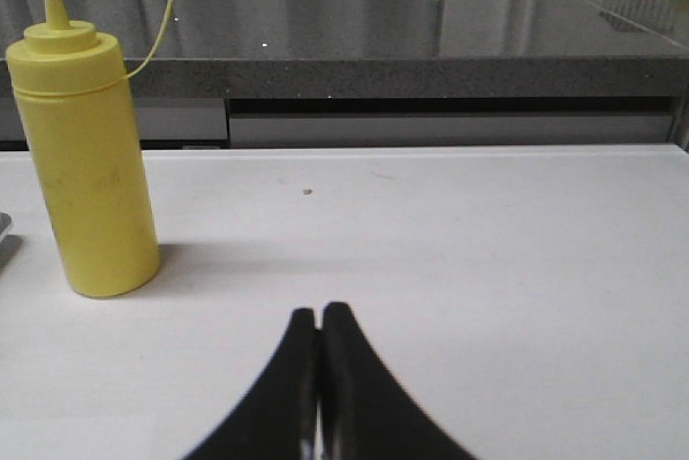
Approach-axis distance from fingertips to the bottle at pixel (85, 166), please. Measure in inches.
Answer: Looks like 8.5 in.
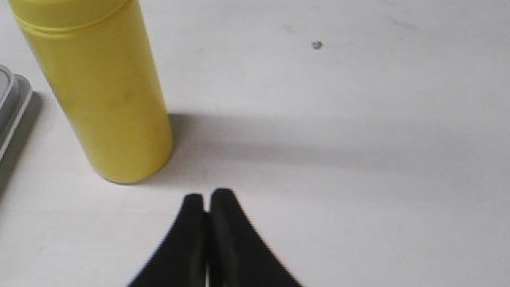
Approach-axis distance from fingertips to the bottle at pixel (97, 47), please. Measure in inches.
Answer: Looks like 5.4 in.
